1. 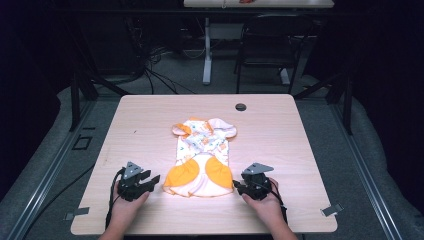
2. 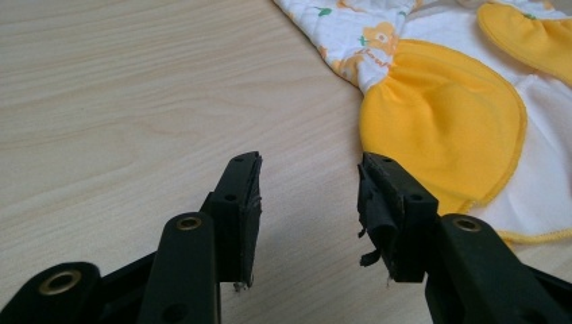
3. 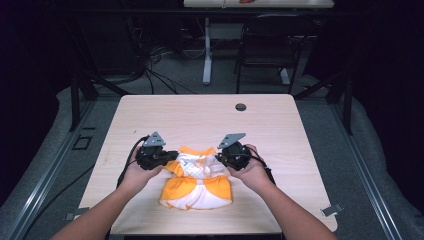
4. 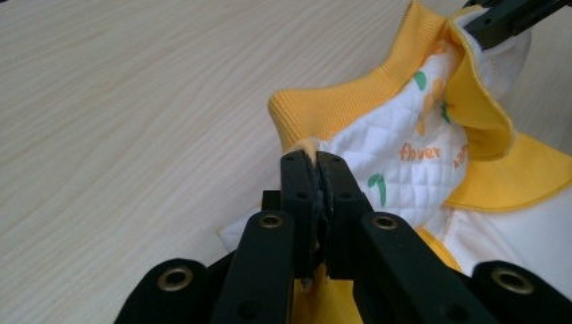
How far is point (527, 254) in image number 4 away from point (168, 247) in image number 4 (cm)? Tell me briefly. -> It comes to 22.6 centimeters.
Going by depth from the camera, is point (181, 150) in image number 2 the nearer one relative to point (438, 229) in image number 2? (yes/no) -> No
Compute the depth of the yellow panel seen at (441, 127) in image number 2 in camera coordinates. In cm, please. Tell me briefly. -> About 15.1 centimeters from the camera.
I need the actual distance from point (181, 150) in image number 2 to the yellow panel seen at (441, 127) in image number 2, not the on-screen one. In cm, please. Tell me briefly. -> Somewhere around 13.2 centimeters.
